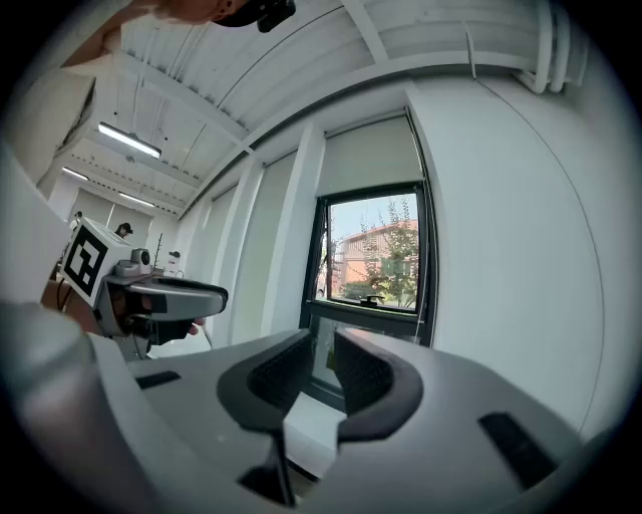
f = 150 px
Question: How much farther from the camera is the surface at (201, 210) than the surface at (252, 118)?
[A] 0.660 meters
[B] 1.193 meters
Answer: B

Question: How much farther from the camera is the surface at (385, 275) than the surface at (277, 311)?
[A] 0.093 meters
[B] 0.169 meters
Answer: B

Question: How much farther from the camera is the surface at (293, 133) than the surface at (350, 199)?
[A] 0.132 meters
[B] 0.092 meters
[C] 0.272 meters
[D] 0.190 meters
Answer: C

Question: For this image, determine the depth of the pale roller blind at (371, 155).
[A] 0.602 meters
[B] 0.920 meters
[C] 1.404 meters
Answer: B

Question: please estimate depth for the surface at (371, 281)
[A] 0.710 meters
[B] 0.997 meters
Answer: B

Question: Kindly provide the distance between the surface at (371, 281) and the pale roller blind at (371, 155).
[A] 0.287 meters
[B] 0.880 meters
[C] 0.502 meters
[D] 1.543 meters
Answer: B

